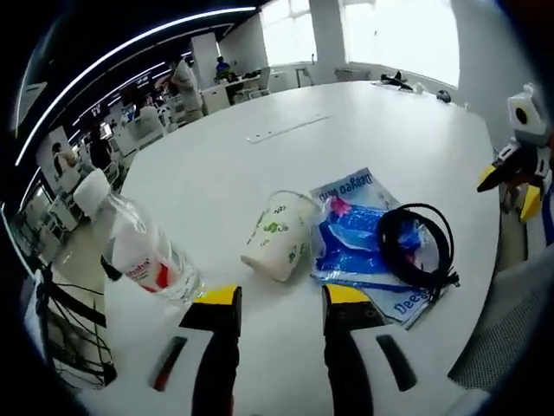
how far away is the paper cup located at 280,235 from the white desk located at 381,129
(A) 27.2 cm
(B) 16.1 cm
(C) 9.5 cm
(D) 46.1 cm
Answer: D
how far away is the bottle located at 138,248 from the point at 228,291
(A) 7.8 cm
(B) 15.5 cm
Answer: A
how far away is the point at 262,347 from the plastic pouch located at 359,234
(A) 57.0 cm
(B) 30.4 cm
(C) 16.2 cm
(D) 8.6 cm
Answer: C
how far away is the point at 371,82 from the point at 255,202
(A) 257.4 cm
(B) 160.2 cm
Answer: B
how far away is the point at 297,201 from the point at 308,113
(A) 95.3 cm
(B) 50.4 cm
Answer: B
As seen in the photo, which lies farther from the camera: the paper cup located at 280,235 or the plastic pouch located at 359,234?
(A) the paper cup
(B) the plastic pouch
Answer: B
